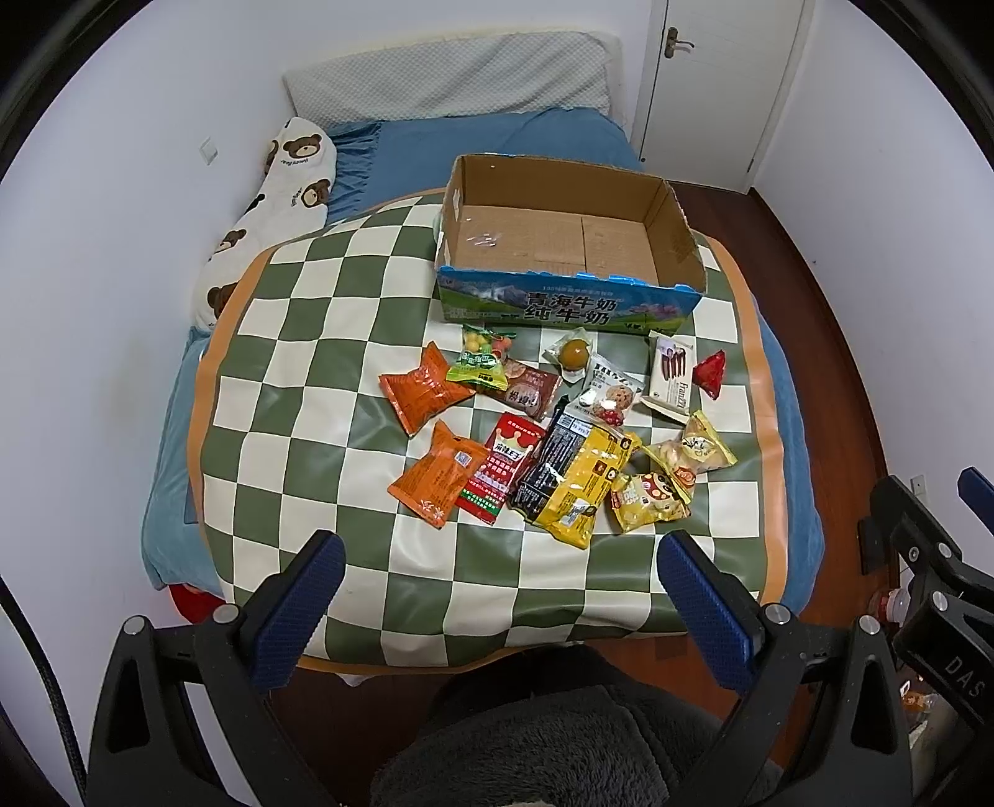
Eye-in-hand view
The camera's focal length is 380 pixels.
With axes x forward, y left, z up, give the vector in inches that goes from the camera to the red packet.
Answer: [17.5, -0.2, -2.2]
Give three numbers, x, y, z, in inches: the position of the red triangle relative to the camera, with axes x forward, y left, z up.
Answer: [18.3, -11.5, 2.6]
